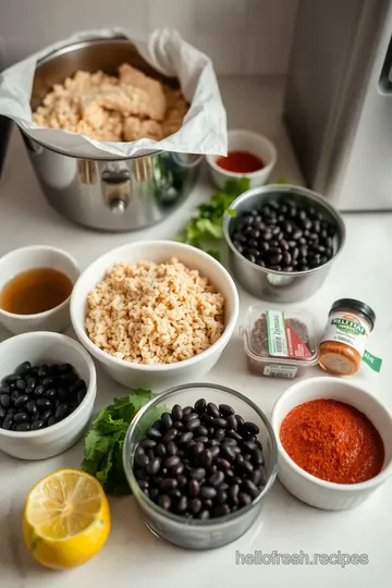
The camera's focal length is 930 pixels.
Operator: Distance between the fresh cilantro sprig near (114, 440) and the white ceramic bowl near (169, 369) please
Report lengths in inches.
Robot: 2.8 in.
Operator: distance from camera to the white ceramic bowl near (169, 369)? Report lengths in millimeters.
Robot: 766 mm.
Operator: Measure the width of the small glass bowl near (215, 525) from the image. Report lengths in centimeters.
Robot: 11.6 cm.
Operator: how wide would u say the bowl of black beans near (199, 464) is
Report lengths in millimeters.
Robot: 118 mm.
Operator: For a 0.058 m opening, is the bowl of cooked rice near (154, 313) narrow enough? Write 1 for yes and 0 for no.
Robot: 0
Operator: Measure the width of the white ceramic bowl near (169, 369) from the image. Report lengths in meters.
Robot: 0.143 m.
